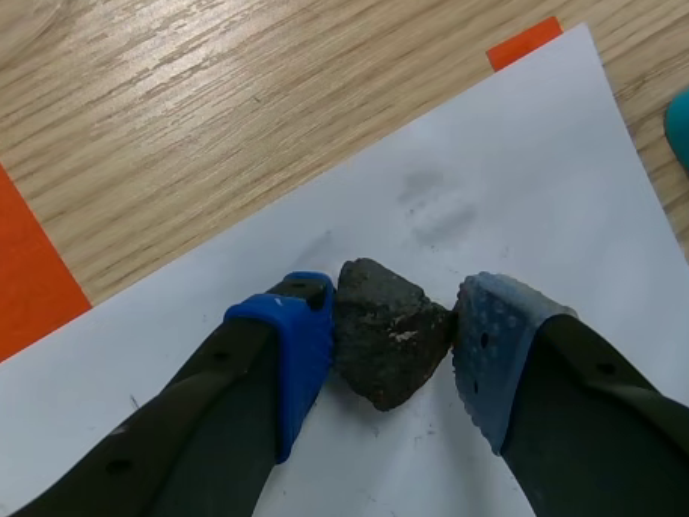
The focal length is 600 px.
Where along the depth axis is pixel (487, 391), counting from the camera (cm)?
around 11.9 centimeters
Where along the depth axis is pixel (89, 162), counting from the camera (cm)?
around 10.9 centimeters
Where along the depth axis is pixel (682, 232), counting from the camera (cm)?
around 13.7 centimeters
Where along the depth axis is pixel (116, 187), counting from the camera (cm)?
around 11.0 centimeters
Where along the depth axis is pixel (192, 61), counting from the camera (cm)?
around 11.4 centimeters
